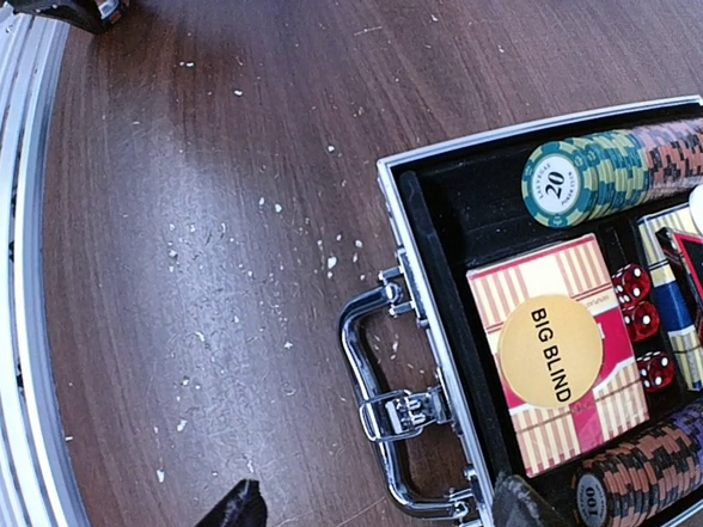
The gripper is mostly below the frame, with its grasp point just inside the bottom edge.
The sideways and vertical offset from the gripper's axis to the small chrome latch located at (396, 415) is 0.3 inches to the right and 0.9 inches down.
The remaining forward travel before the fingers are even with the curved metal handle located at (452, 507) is 1.4 inches.
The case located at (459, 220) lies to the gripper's right.
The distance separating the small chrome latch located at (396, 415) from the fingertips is 2.6 inches.
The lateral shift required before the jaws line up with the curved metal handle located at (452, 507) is 1.2 inches to the right.
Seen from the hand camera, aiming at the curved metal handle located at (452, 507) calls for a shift down.
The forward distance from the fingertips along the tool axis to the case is 4.8 inches.
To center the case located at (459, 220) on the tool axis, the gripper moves 1.5 inches to the right and 1.5 inches up.
